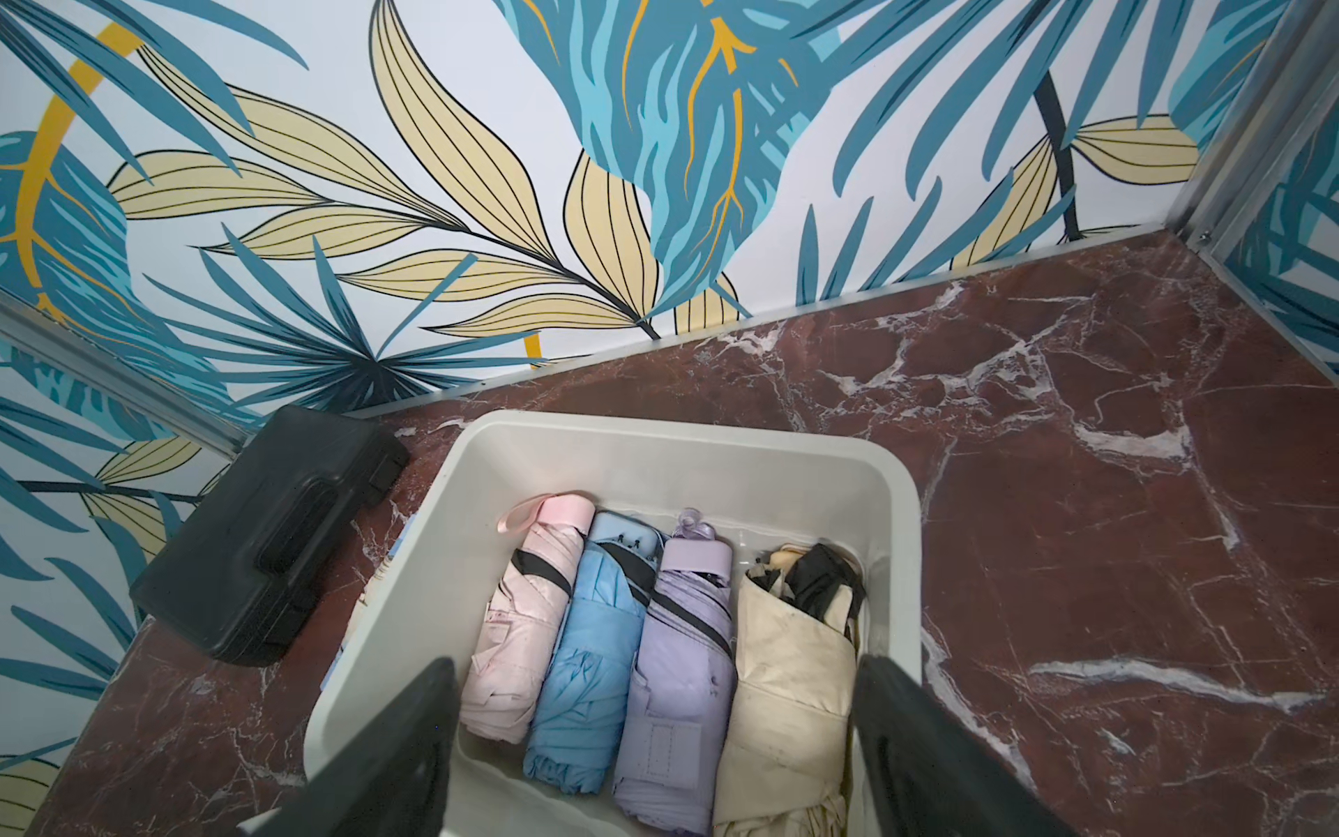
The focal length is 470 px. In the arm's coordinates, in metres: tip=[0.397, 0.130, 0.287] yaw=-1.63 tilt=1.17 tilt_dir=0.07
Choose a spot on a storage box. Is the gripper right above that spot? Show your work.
Storage box: pixel (774, 486)
Spot straight below the gripper: (773, 773)
Error right in the picture ≈ 0.025 m
Error up in the picture ≈ 0.132 m
Picture right, in the arm's axes = (cos(yaw), sin(yaw)) = (cos(-1.63), sin(-1.63)) = (-0.059, -0.998)
Picture up, in the arm's axes = (-sin(yaw), cos(yaw)) = (0.998, -0.059)
Move = error right * picture right + error up * picture up = 0.025 * (-0.059, -0.998) + 0.132 * (0.998, -0.059) = (0.130, -0.033) m
New position = tip + move = (0.397, 0.130) + (0.130, -0.033) = (0.527, 0.097) m
Length of the move = sqrt(0.130^2 + (-0.033)^2) = 0.134 m
Lined up (within 0.02 m)? 0.134 >= 0.02, so no
